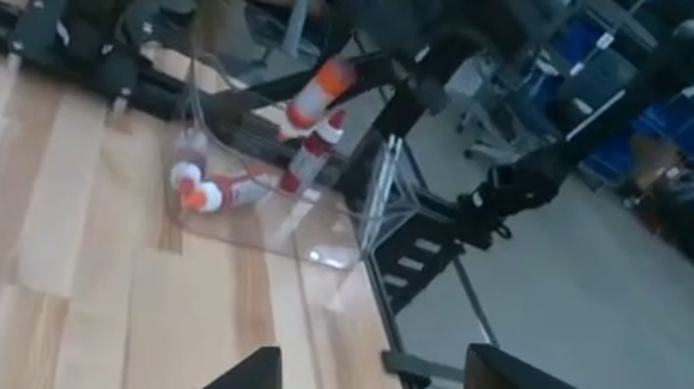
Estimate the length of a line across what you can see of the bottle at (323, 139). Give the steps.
Real span ≈ 11.8 cm
Edges: (289, 191), (343, 110)
Span in the image = sqrt((343 - 289)^2 + (191 - 110)^2) = 97 px
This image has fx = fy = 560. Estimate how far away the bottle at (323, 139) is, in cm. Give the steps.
Depth = focal length * real span / span in the image = 560 * 11.8 / 97 = 68.1 cm
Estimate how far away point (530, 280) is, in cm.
329.4
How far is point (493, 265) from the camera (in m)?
3.163
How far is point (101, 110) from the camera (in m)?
0.592
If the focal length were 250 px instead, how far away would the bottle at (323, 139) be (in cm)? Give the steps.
Depth = focal length * real span / span in the image = 250 * 11.8 / 97 = 30.4 cm
